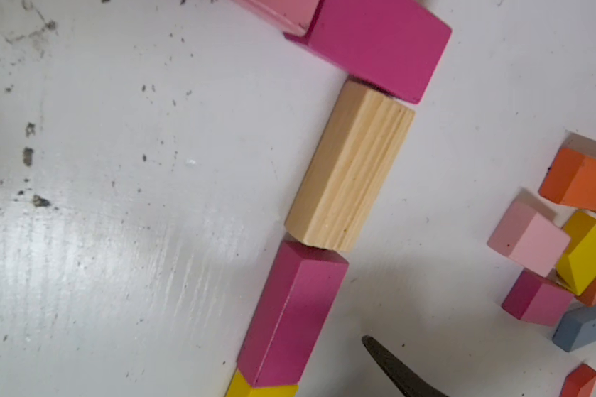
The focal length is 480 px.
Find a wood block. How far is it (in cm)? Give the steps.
Location: (369, 121)
Endpoints: (315, 246), (382, 93)
Apparent size = sqrt((382 - 315)**2 + (246 - 93)**2) = 167 px
Physical size ~ 6.0 cm
Distance = focal length * physical size / apparent size = 480 * 6.0 / 167 = 17.2 cm
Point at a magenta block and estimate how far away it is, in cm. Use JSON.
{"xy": [378, 35], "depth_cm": 15.9}
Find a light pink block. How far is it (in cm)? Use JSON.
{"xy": [530, 239], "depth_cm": 27.4}
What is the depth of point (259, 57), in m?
0.157
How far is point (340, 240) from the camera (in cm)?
19.4
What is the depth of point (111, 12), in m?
0.129
